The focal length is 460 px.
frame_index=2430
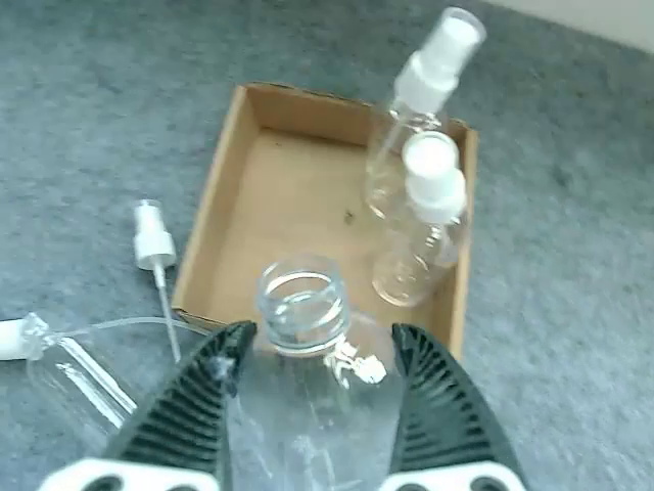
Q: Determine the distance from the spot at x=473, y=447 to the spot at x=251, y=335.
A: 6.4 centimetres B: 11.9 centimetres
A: A: 6.4 centimetres
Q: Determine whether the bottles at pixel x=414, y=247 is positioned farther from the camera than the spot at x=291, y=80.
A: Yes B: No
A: B: No
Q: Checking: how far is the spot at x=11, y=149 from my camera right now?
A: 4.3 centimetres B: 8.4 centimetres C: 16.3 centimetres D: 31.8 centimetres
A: D: 31.8 centimetres
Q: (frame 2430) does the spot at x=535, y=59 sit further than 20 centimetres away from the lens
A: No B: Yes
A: B: Yes
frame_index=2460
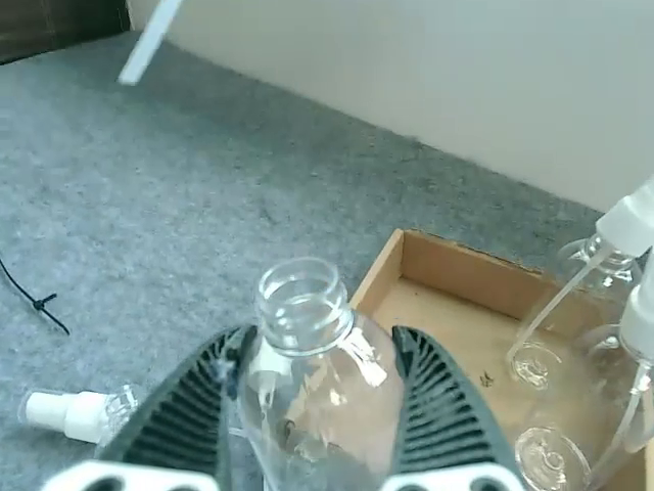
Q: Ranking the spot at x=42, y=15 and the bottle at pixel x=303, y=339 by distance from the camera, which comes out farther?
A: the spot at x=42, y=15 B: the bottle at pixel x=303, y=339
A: A: the spot at x=42, y=15
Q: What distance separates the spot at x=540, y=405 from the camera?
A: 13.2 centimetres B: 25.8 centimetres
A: B: 25.8 centimetres
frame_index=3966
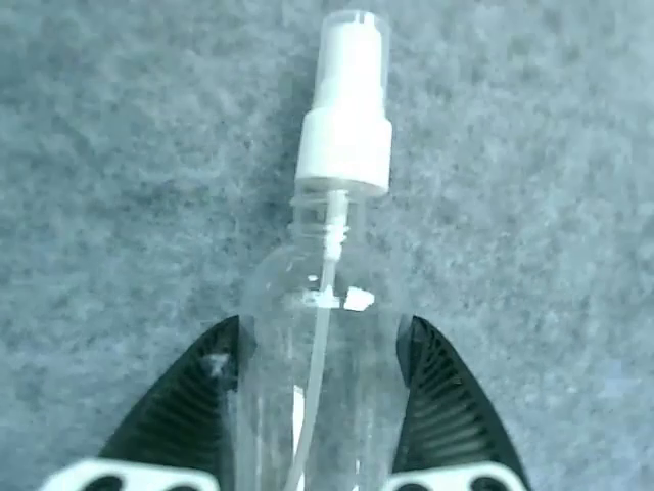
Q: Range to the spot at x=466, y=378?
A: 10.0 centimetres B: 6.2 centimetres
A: A: 10.0 centimetres
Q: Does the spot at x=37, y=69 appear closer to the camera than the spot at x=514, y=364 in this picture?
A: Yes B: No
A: A: Yes
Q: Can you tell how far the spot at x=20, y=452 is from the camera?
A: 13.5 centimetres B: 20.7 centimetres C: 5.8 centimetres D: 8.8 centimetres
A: A: 13.5 centimetres
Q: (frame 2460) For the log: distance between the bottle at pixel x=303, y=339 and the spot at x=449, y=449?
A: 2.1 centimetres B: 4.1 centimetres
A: B: 4.1 centimetres
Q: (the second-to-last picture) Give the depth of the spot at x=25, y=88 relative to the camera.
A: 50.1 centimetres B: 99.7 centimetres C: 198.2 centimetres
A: A: 50.1 centimetres
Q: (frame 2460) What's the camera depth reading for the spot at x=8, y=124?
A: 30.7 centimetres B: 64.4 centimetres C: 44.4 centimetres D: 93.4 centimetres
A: C: 44.4 centimetres
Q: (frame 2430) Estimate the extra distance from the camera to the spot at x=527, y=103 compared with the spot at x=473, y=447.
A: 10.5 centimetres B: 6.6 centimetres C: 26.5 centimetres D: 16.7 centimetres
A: C: 26.5 centimetres
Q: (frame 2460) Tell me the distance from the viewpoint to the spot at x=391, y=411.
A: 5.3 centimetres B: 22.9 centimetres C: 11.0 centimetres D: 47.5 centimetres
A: C: 11.0 centimetres
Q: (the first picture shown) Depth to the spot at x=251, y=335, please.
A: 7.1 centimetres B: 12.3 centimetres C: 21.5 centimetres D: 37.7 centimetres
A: B: 12.3 centimetres
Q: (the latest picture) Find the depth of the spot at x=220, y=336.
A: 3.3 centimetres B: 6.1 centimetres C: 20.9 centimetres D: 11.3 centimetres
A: D: 11.3 centimetres
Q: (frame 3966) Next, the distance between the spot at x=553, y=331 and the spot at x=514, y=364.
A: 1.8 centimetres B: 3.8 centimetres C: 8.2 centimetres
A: A: 1.8 centimetres
